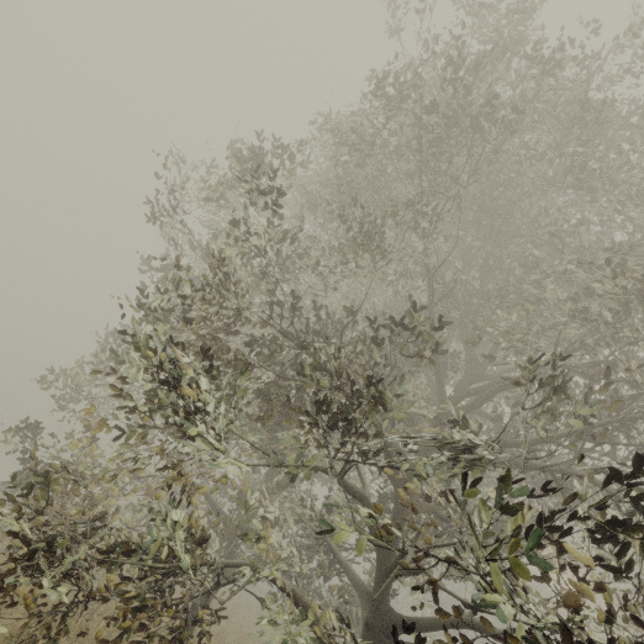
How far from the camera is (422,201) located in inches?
255

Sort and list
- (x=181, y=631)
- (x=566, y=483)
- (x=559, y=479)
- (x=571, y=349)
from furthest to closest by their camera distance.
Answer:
(x=566, y=483), (x=559, y=479), (x=571, y=349), (x=181, y=631)

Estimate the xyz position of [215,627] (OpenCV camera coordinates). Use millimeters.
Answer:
(-3837, 10966, 13303)

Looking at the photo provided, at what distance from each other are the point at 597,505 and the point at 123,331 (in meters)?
4.84

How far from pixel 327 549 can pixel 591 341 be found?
7.45 meters

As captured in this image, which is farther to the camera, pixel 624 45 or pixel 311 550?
pixel 311 550

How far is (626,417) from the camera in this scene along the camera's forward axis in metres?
6.63

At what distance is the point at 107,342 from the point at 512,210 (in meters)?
13.0

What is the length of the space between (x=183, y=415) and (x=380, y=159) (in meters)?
6.57

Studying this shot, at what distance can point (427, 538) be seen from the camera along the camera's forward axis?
3345 millimetres

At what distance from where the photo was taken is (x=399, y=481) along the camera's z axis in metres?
7.00

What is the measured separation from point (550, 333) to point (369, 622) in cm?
592

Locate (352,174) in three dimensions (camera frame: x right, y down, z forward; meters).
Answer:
(0.67, -3.35, 9.35)

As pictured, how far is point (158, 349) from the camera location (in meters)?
4.14

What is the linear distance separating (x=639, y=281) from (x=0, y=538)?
8313mm

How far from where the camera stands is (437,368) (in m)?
8.69

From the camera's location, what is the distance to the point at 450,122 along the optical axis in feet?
24.8

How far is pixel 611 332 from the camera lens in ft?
24.8

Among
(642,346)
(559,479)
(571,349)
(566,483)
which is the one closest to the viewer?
(642,346)

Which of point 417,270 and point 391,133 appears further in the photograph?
point 417,270

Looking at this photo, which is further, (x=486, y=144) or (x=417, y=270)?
(x=417, y=270)

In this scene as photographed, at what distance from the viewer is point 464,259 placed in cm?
1046

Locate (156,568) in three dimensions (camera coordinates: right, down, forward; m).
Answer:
(-2.24, 3.32, 5.02)
